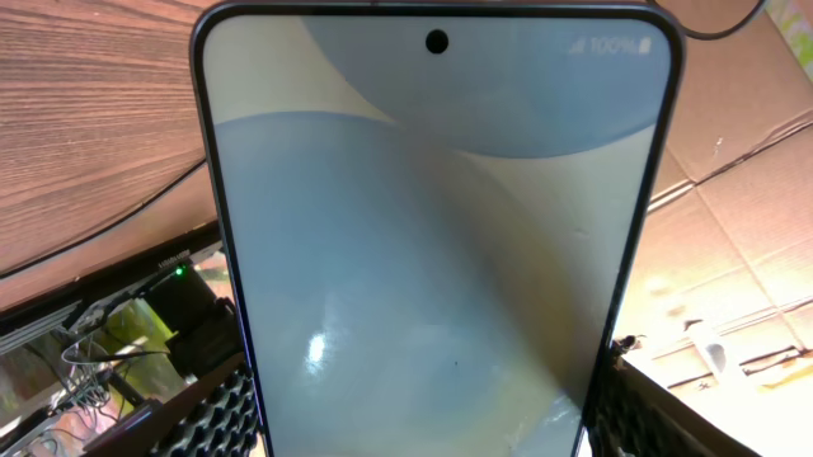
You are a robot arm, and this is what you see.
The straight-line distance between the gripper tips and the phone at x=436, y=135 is 5.6 centimetres.
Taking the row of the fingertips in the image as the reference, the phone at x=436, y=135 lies above it.
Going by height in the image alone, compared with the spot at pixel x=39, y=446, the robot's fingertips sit higher.
